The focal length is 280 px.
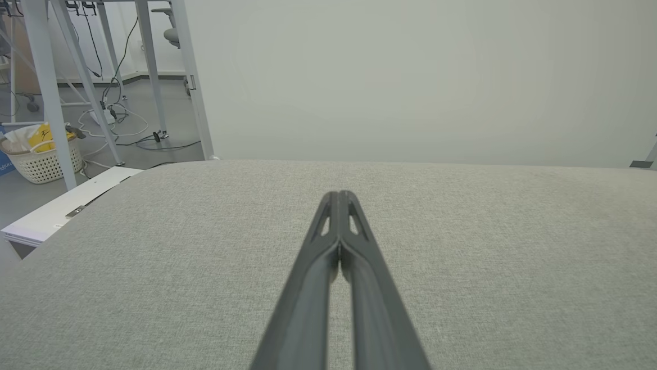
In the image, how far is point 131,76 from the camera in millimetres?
2668

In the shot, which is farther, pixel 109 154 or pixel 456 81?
pixel 109 154

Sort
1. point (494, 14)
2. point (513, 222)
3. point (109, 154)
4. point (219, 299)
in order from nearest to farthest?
point (219, 299)
point (513, 222)
point (494, 14)
point (109, 154)

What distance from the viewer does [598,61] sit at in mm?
578

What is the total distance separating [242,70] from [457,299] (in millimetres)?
627

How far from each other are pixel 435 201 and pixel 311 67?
1.410 feet

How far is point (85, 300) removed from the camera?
23.8cm

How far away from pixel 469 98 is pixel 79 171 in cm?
156.0

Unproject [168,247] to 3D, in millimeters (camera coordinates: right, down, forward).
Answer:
(-171, 67, 291)

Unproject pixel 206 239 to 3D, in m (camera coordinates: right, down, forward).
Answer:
(-0.134, 0.060, 0.301)

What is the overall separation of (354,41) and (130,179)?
1.673 feet

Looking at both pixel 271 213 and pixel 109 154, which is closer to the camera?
pixel 271 213

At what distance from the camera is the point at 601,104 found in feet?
2.053

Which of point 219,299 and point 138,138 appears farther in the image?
point 138,138

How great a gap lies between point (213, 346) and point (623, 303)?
1.162ft

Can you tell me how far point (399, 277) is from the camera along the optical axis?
0.257 m

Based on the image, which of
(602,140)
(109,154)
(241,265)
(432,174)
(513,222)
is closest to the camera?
(241,265)

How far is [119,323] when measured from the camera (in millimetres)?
221

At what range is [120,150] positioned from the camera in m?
1.416

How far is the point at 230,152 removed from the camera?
2.483 feet

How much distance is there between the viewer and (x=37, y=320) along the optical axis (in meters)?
0.220

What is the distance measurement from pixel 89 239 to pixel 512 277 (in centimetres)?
45.7

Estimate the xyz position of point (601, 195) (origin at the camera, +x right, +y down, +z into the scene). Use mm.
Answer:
(406, 17, 390)
